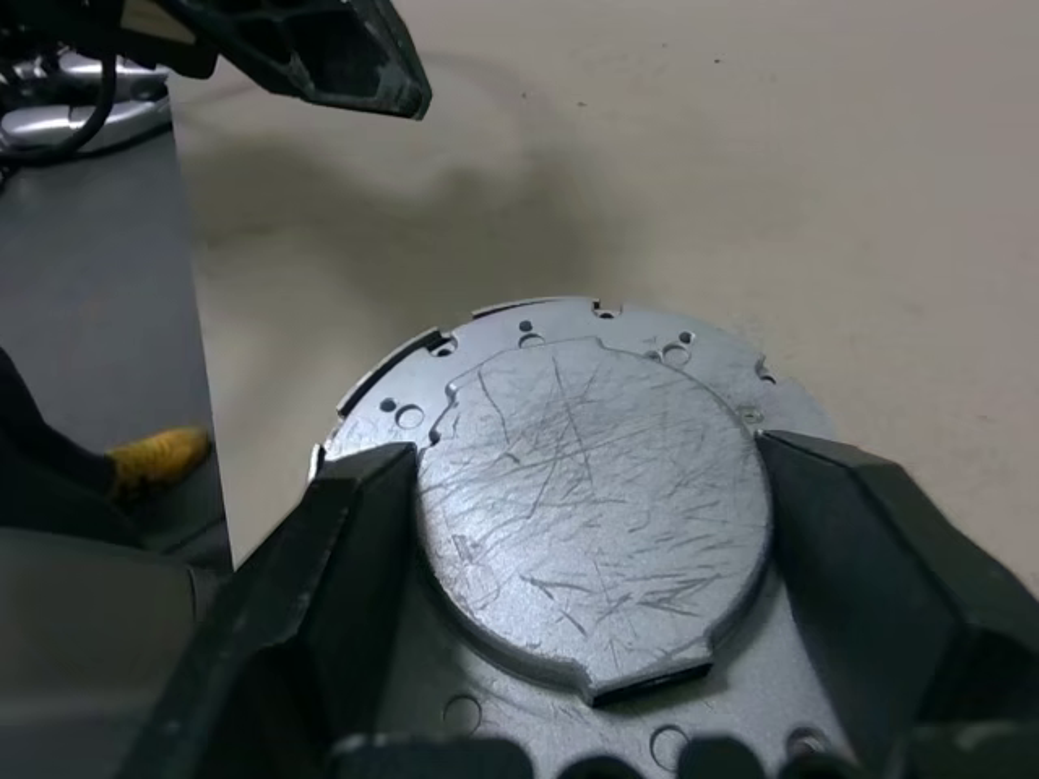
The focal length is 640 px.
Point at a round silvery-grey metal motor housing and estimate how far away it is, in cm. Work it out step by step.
Position in the image: (596, 507)
Edges: (343, 418), (754, 605)
Size in pixels = sqrt((754 - 343)**2 + (605 - 418)**2) = 452 px
Physical size ~ 7.0 cm
Depth = focal length * physical size / size in pixels = 640 * 7.0 / 452 = 9.9 cm
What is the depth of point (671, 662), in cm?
7.8
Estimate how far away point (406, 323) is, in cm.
17.1
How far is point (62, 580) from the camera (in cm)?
25.1
